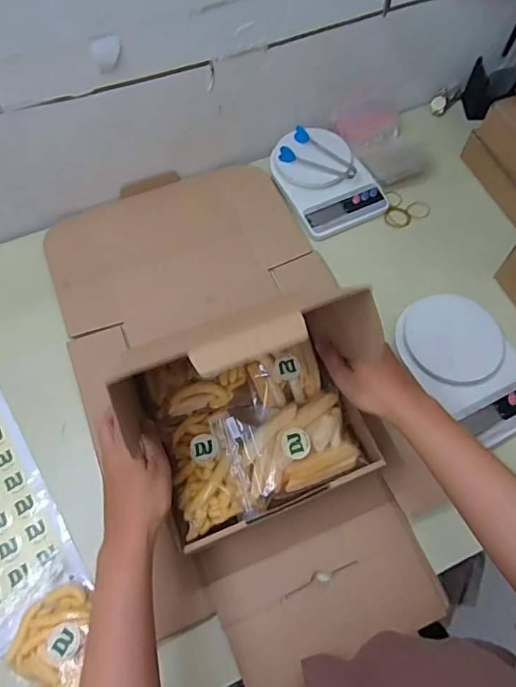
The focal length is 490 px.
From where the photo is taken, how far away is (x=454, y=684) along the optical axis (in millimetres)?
288

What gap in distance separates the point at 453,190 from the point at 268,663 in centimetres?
65.3

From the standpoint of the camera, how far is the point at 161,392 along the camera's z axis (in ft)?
1.69

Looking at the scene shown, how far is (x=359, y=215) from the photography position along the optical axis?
0.69 meters

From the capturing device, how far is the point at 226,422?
47.7 centimetres

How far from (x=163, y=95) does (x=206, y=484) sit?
0.51 m

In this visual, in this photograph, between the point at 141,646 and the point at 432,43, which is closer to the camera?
the point at 141,646

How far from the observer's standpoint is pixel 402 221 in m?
0.70

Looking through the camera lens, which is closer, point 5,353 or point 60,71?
point 60,71

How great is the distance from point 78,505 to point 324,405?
0.961 ft

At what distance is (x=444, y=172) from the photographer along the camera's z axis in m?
0.74

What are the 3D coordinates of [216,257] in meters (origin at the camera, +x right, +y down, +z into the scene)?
(-0.059, -0.123, 0.678)

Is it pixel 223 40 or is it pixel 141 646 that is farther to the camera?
pixel 223 40

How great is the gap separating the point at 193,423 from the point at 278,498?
11.4cm

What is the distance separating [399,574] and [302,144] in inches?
22.64

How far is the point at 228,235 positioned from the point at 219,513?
0.38m

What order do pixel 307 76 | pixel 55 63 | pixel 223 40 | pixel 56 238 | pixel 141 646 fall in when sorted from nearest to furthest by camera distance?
1. pixel 141 646
2. pixel 55 63
3. pixel 223 40
4. pixel 56 238
5. pixel 307 76

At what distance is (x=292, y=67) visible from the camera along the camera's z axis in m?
0.71

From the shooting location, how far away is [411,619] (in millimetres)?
491

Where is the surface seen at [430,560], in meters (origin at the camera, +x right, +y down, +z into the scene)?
(0.176, 0.218, 0.517)

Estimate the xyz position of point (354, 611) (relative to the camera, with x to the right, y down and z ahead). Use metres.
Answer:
(0.093, 0.257, 0.495)

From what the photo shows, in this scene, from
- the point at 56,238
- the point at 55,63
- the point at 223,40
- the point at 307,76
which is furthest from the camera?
the point at 307,76

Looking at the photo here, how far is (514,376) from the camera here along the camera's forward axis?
57.2 cm
